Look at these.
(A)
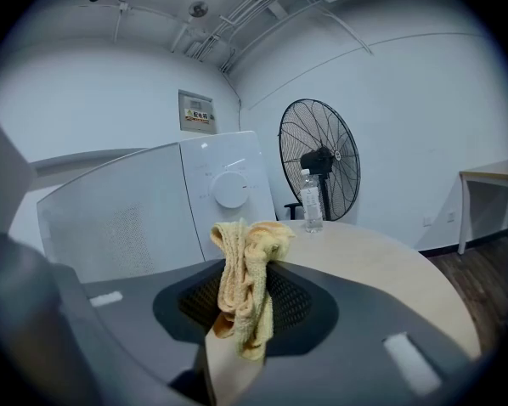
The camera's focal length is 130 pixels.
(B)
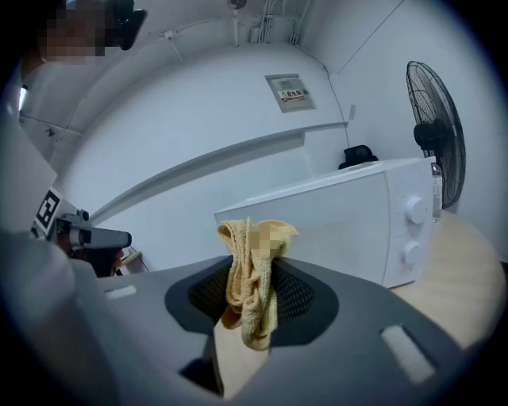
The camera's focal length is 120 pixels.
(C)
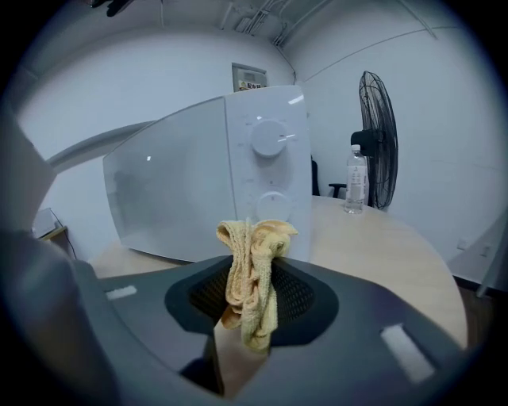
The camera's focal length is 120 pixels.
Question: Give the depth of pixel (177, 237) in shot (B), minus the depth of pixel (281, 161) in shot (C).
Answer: 108.3 cm

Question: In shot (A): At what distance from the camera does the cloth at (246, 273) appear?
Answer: 8.4 cm

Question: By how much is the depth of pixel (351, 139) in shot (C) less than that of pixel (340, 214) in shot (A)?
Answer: 19.3 cm

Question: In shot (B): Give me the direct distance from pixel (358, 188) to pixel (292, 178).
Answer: 113.6 cm

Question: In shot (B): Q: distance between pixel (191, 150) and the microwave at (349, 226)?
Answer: 122.6 cm

